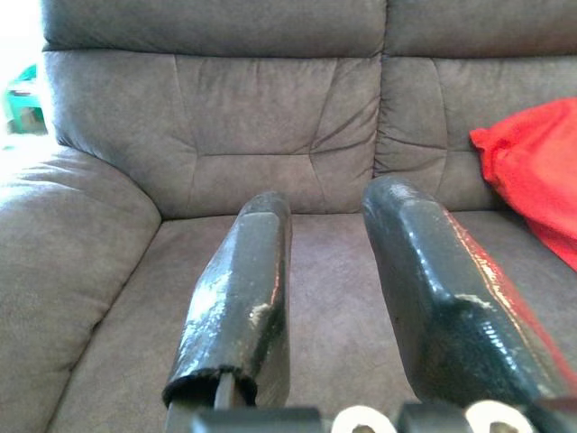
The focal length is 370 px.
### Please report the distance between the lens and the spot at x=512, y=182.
about 27 in

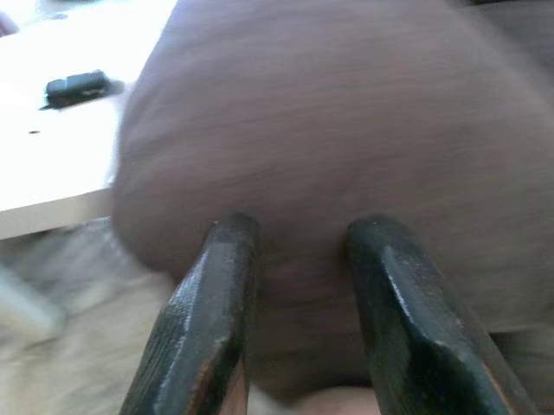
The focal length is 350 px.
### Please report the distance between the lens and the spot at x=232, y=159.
about 4 in

